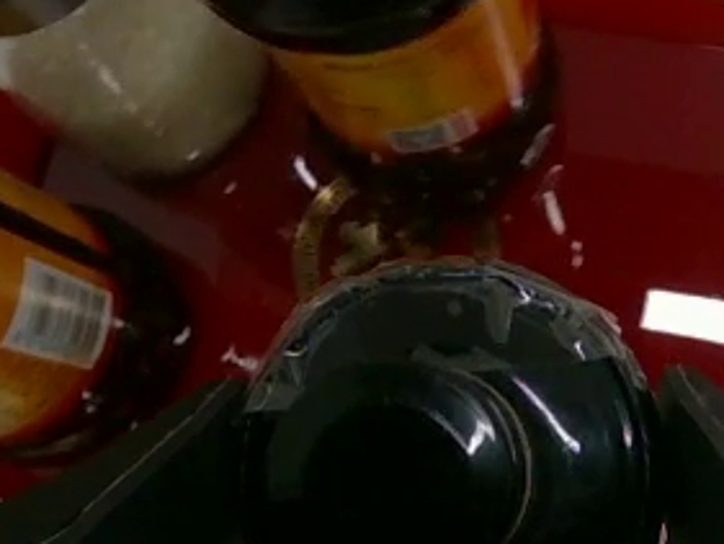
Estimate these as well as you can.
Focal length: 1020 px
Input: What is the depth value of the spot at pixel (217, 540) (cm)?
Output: The spot at pixel (217, 540) sits about 13.3 centimetres away.
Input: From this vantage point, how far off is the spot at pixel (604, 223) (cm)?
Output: I'd estimate 25.9 centimetres.
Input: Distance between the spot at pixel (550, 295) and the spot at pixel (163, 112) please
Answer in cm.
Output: Estimated: 15.0 centimetres.
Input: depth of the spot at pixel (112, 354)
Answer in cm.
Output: Its depth is about 24.3 centimetres.
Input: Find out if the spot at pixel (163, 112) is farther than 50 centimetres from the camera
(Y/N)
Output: N
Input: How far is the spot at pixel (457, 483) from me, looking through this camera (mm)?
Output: About 109 millimetres from the camera.
